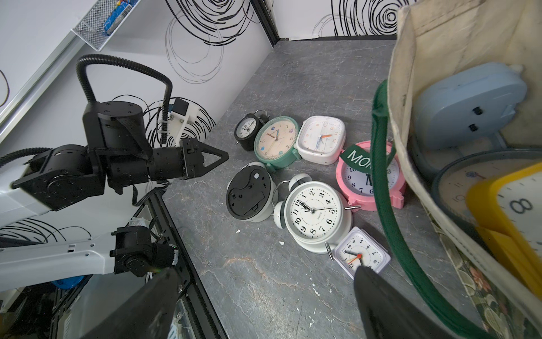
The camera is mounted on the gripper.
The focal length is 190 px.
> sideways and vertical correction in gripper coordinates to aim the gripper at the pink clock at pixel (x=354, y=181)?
Move 0.154 m right and 0.079 m down.
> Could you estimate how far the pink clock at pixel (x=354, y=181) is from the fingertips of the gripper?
I'd put it at 0.285 m.
